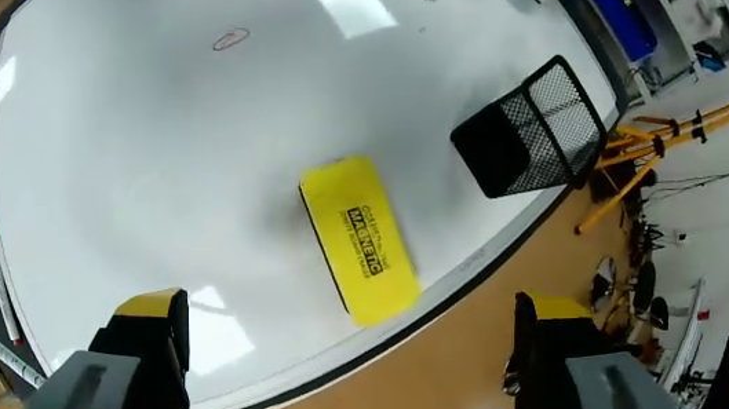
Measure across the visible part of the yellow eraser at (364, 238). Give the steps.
Real size ≈ 4.8 cm
Opposite edges: (324, 253), (395, 227)
Size in the image = sqrt((395 - 324)^2 + (253 - 227)^2) = 76 px
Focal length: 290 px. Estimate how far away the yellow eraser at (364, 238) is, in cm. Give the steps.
Depth = focal length * real size / size in the image = 290 * 4.8 / 76 = 18.3 cm
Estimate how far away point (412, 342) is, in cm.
96.6
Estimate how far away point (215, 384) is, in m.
0.158
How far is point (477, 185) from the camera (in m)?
0.237
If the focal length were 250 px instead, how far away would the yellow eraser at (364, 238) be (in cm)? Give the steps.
Depth = focal length * real size / size in the image = 250 * 4.8 / 76 = 15.8 cm
